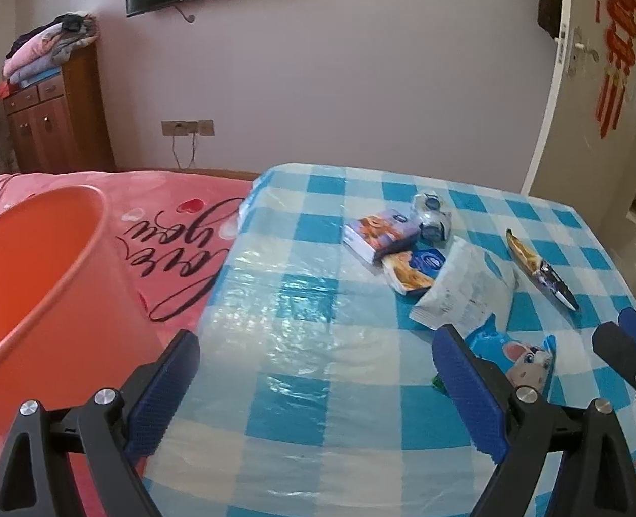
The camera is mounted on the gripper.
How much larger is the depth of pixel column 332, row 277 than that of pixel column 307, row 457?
13.3 centimetres
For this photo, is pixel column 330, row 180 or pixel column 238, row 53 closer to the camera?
pixel column 330, row 180
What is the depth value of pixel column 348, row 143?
143.5 centimetres
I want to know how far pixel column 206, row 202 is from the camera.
60.6 centimetres
